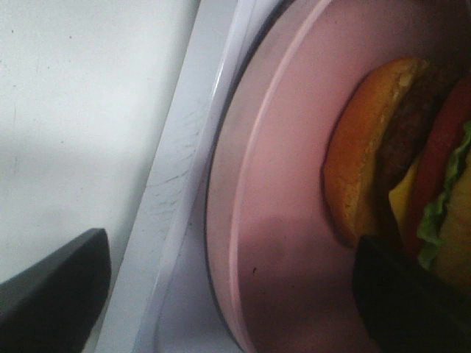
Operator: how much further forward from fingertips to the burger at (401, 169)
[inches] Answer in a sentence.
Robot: The forward distance from the fingertips along the approach axis to the burger at (401, 169) is 2.3 in.
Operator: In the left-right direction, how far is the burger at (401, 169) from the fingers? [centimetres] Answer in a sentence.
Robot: The left/right gap between the gripper fingers and the burger at (401, 169) measures 7.9 cm to the right.
